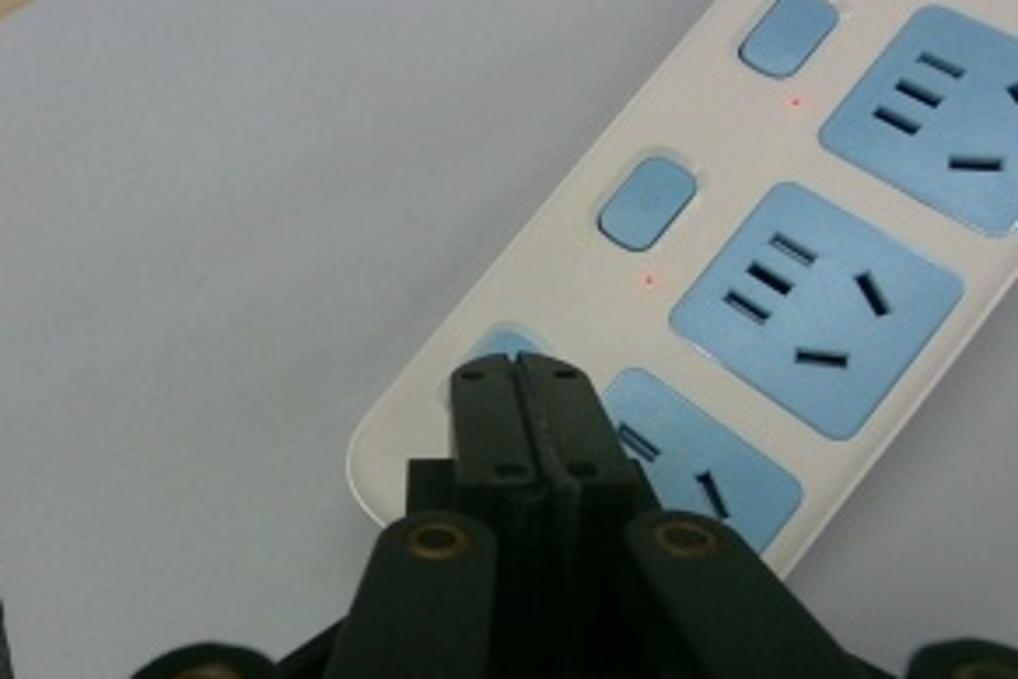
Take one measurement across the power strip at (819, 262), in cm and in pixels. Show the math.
Real size ≈ 7.1 cm
Endpoints: (627, 106), (947, 366)
Size in the image = √((947 − 627)² + (366 − 106)²) = 412 px
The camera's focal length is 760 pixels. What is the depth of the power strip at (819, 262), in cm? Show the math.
Depth = focal length × real size / size in the image = 760 × 7.1 / 412 = 13.1 cm
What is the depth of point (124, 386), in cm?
18.8
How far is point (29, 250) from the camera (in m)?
0.209
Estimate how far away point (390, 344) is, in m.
0.174
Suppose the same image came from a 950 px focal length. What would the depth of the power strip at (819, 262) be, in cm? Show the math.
Depth = focal length × real size / size in the image = 950 × 7.1 / 412 = 16.4 cm
